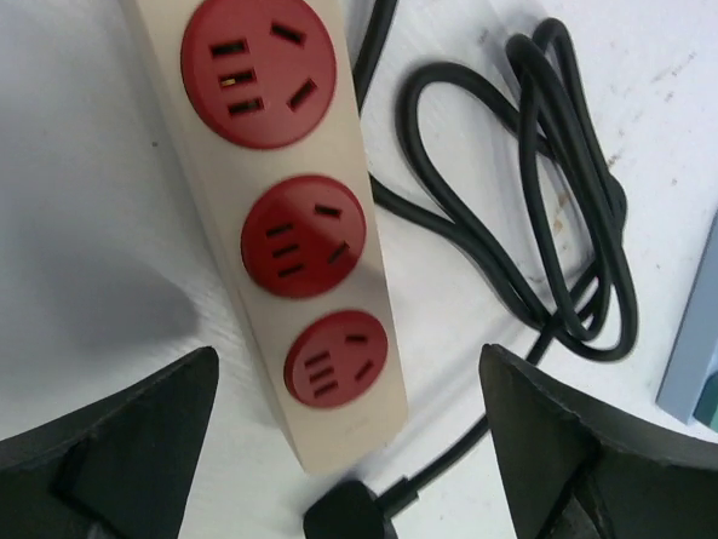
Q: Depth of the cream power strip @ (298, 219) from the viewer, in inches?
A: 4.9
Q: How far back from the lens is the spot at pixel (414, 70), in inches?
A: 6.4
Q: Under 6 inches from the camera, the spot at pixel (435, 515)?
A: No.
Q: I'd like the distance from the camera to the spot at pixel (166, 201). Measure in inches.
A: 5.5
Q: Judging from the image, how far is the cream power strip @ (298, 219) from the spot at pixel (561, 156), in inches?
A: 4.8
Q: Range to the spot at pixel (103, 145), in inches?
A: 5.0
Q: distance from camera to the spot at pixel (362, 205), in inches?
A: 5.3
